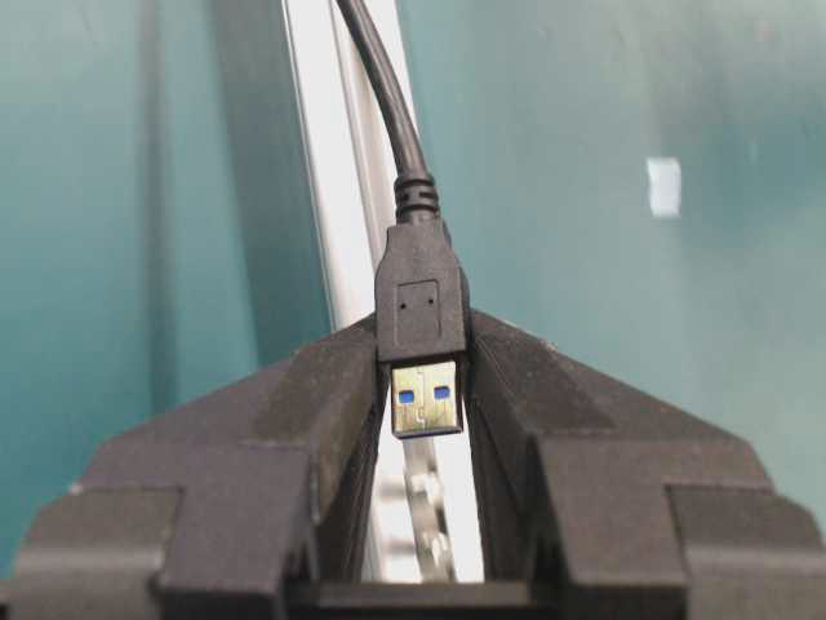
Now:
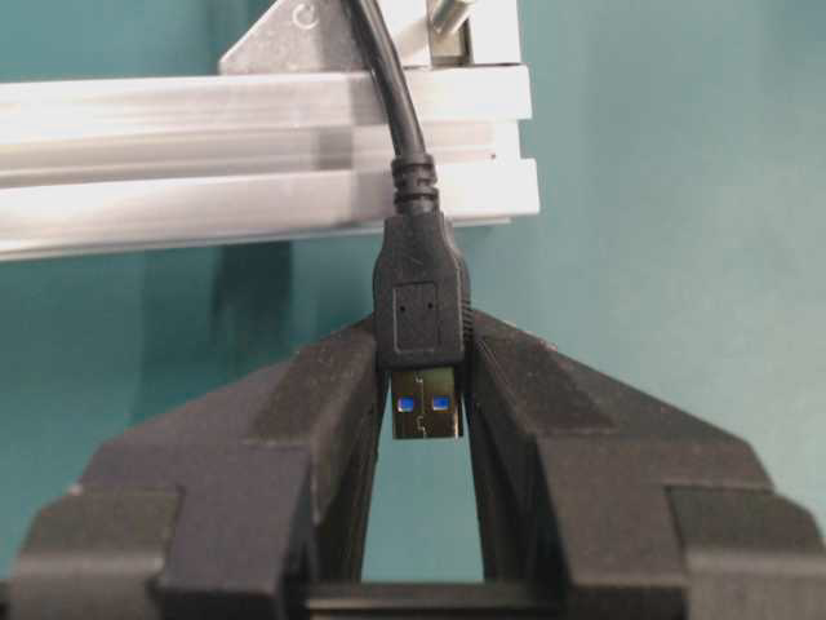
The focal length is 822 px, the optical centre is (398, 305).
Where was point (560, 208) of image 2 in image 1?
out of view
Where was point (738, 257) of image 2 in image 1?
out of view
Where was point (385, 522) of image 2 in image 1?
out of view
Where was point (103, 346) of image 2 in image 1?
out of view
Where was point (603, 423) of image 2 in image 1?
on the gripper
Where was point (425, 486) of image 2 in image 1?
out of view
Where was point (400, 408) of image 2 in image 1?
moved
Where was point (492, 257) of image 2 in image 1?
out of view
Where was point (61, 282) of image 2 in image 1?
out of view
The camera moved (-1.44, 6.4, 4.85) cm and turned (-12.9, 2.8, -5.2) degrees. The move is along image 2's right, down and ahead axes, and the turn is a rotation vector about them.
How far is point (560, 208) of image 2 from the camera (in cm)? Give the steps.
In image 1: out of view, so can't triangulate
Depth ≈ 18.9 cm
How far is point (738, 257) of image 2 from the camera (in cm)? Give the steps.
In image 1: out of view, so can't triangulate
Depth ≈ 19.8 cm
